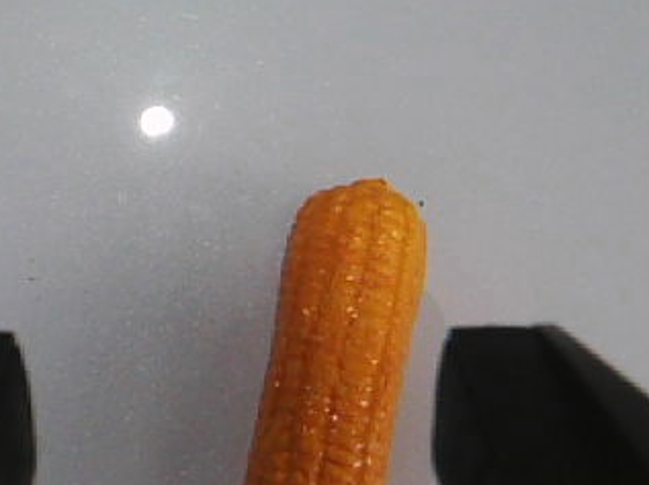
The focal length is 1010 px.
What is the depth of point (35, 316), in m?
0.353
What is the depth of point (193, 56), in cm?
40.2
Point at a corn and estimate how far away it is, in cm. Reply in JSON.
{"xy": [332, 402], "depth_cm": 28.4}
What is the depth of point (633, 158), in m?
0.361
